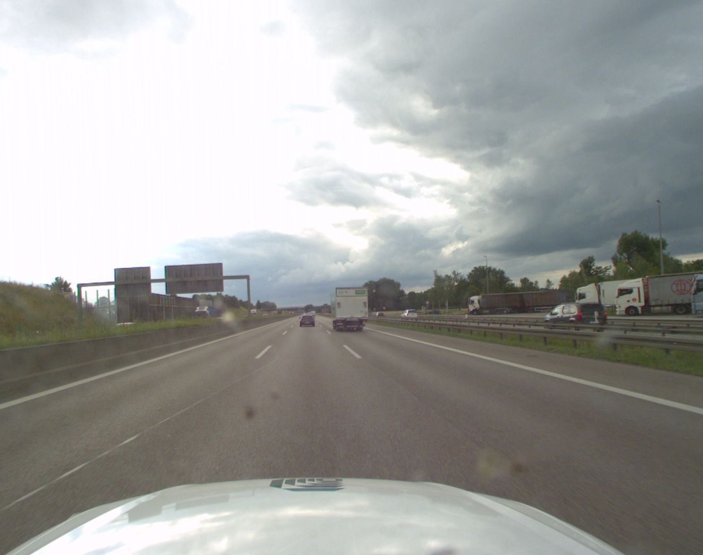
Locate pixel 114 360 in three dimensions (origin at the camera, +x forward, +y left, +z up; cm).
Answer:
(1297, 747, -254)

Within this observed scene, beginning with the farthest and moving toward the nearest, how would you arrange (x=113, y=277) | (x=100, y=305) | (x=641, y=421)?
(x=100, y=305), (x=113, y=277), (x=641, y=421)

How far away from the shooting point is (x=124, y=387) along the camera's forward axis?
8.99 m

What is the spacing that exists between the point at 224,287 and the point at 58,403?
59.4m

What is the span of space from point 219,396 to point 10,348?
5.22 m

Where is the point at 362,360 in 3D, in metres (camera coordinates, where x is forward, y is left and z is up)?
(13.74, -0.23, -2.56)

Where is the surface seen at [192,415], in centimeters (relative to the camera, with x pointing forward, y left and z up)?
(626, 239, -203)

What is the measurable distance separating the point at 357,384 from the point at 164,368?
6298 mm

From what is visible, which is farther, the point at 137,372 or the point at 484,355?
the point at 484,355

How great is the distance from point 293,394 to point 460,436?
137 inches

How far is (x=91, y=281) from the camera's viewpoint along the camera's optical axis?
199 ft

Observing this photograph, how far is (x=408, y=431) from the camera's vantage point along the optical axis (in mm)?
5584

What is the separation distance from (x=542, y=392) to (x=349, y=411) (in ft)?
12.4

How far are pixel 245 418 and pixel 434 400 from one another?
3242mm

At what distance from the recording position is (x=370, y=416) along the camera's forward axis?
6.31m

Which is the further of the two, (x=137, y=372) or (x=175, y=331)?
(x=175, y=331)

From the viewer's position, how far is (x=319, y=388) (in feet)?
28.3

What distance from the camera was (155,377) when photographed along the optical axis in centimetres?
1024

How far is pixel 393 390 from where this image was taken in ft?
28.3

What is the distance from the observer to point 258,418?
615 centimetres

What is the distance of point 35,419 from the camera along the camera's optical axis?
606 centimetres

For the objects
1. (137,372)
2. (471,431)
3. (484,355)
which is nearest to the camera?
(471,431)

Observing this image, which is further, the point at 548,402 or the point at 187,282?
the point at 187,282
